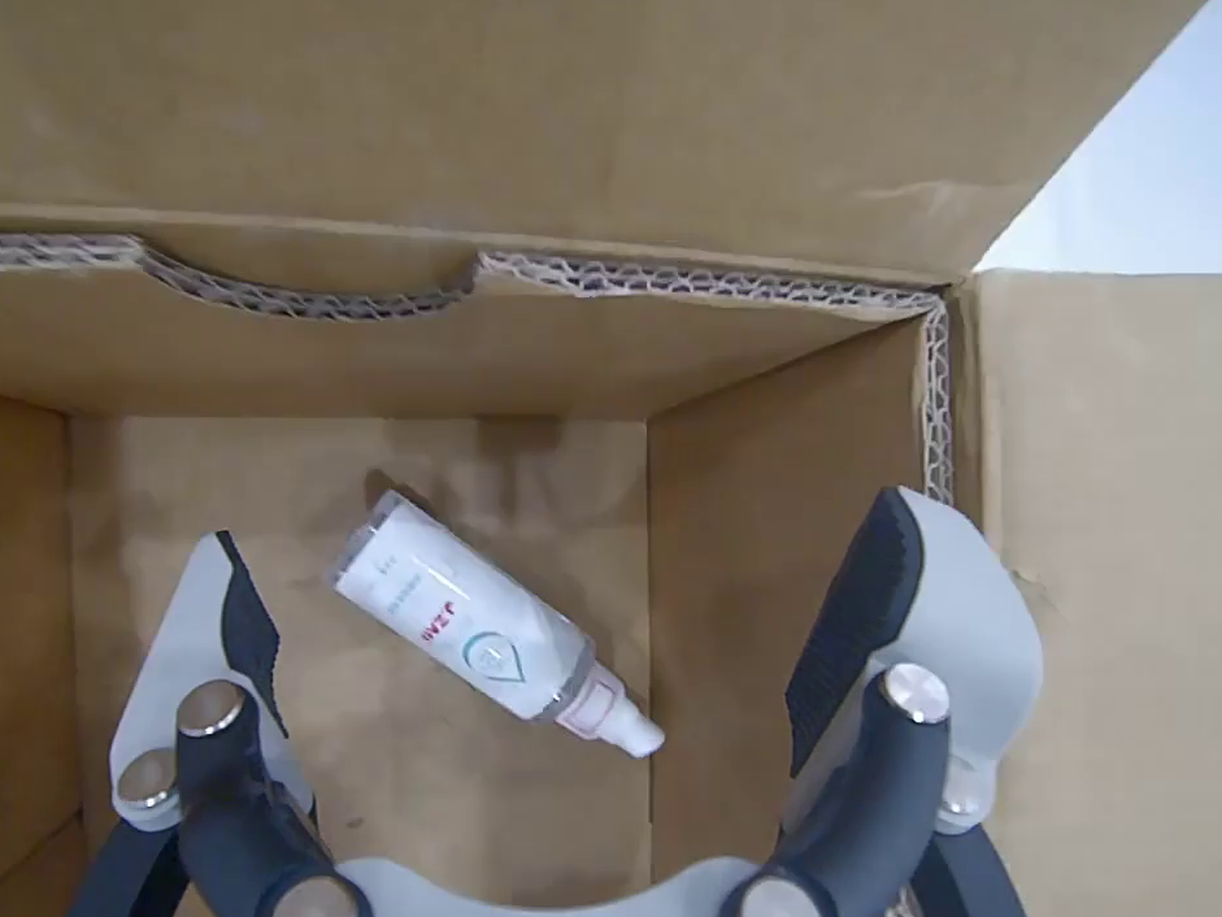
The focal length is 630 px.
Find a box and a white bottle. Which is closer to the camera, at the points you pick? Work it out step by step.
Box: pixel (562, 161), depth ~ 9.0 cm
White bottle: pixel (401, 566), depth ~ 20.5 cm
Compare the depths: 9.0 < 20.5
Answer: box
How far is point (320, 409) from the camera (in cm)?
22.5
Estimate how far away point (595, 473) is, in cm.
26.0
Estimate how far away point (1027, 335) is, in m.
0.11
